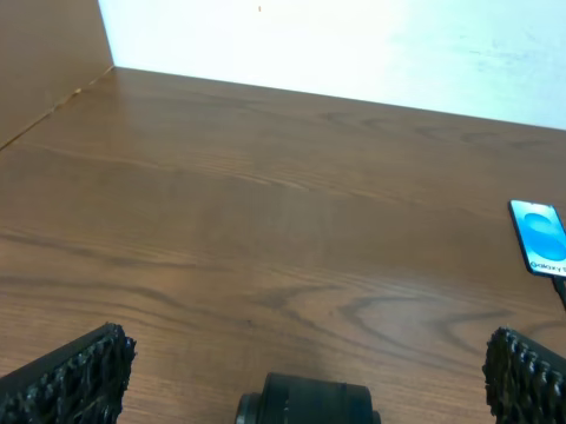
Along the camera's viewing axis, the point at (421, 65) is 78 cm out.
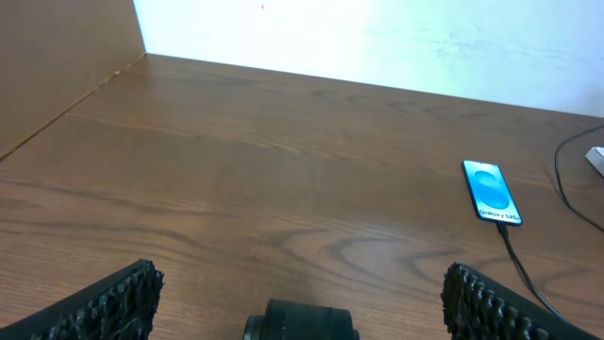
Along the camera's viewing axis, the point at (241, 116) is 70 cm out.
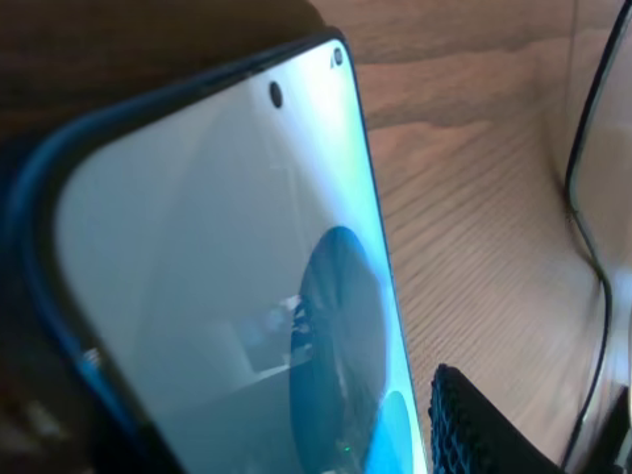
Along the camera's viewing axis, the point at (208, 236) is 6 cm out.
